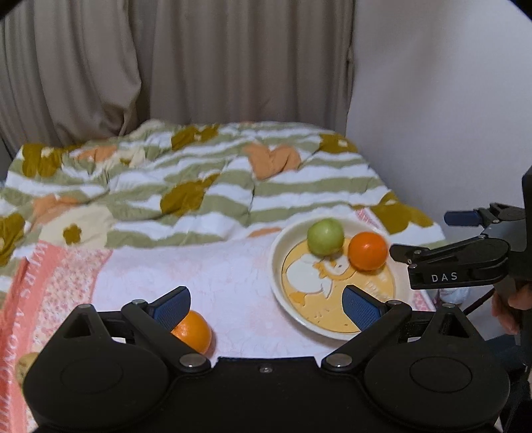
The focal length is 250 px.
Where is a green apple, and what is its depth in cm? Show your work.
Pixel: (326, 233)
Endpoints: (321, 219), (329, 255)
Size in the image = √((329 − 321)² + (255 − 219)²) = 37 px
Actual size ≈ 5.0 cm
Distance from the camera = focal length × actual size ÷ size in the image = 250 × 5.0 ÷ 37 = 33.8 cm
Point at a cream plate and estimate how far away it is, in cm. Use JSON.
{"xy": [320, 280], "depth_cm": 32.5}
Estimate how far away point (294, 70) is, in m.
1.16
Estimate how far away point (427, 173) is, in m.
0.78
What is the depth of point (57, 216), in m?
0.60
